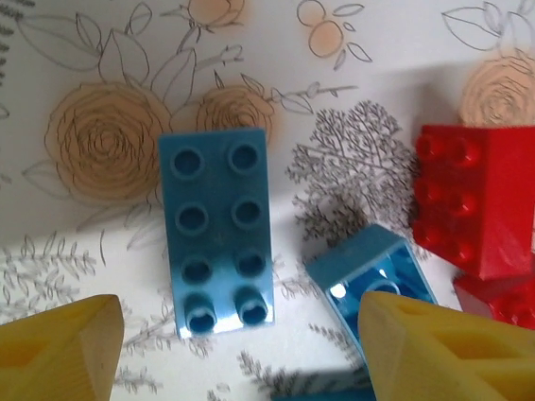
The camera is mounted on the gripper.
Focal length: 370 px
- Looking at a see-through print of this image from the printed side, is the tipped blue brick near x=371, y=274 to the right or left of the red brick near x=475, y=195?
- left
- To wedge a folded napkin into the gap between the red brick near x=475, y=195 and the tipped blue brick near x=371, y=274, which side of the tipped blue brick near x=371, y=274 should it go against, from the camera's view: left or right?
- right
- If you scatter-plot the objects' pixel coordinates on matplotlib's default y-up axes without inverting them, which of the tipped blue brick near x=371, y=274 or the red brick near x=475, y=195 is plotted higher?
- the tipped blue brick
